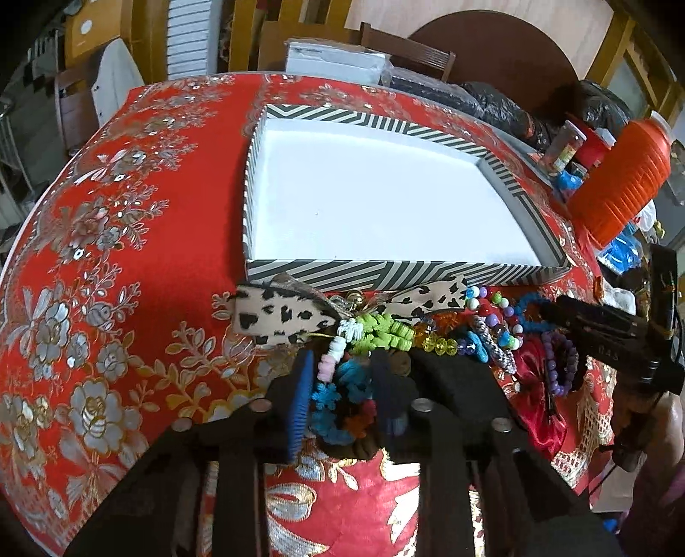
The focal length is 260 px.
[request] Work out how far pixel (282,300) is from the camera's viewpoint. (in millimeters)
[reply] approx. 120 mm
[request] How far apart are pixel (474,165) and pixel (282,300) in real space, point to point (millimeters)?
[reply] approx. 377 mm
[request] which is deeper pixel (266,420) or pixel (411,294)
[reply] pixel (411,294)
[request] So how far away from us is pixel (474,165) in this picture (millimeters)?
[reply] approx. 343 mm
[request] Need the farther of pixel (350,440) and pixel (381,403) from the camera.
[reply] pixel (350,440)
